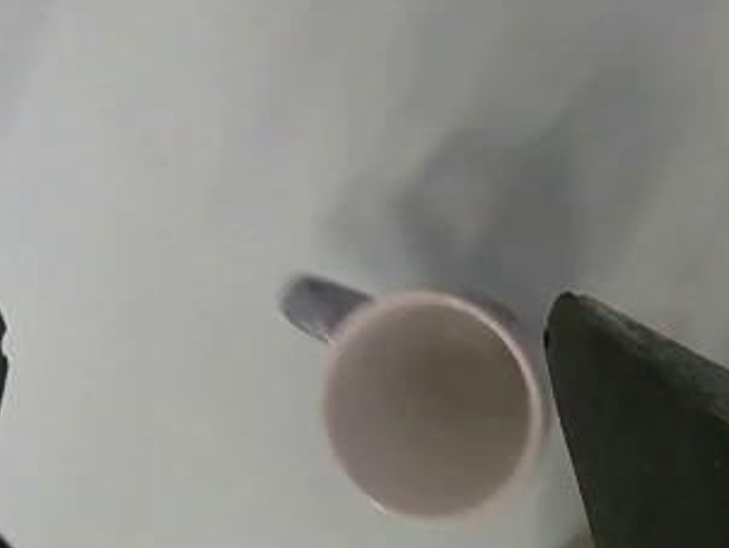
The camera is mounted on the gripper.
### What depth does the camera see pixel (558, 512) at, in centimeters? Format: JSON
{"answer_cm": 35.6}

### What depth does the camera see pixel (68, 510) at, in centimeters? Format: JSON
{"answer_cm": 42.9}

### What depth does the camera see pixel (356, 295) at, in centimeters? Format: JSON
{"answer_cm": 33.2}

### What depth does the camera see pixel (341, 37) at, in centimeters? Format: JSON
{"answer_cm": 37.8}

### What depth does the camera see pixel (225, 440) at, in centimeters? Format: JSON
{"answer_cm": 40.0}

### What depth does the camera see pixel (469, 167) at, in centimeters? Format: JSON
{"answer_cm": 36.2}

